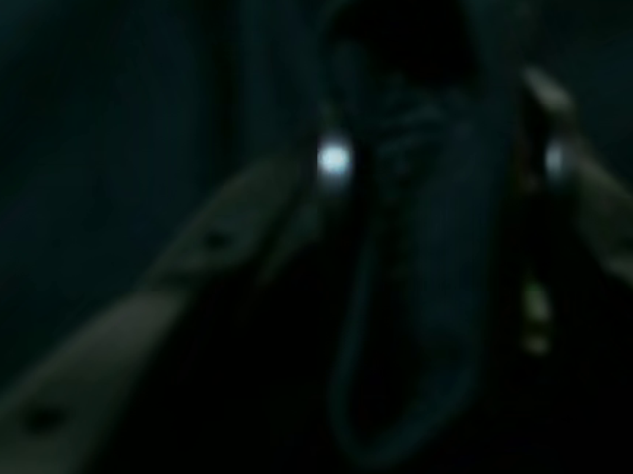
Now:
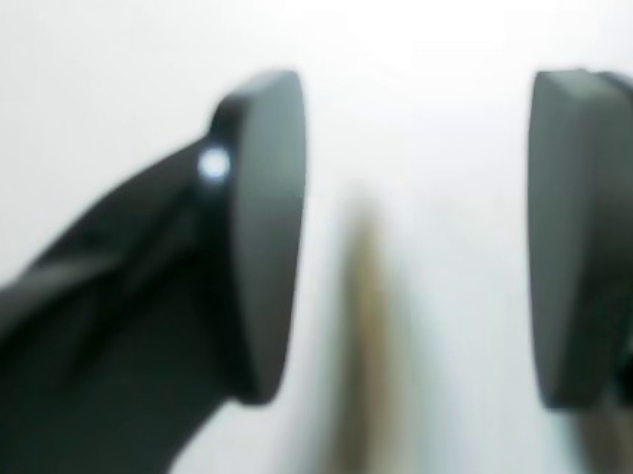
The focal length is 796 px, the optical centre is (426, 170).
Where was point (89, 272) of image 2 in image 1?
on the gripper
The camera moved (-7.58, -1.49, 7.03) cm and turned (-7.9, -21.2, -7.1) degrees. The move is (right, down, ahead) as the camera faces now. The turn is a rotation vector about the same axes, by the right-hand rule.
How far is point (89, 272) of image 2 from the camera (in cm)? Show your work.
In image 1: it moves with the camera, so can't triangulate
Depth ≈ 7.4 cm
